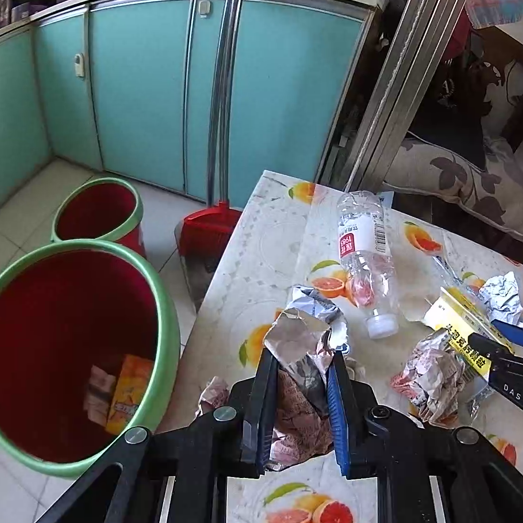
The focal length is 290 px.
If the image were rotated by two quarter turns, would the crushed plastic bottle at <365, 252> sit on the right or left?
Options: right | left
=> left
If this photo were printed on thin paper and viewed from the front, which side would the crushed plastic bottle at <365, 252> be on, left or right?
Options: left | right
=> right
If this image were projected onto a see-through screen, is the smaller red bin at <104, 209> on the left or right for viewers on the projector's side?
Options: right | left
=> left
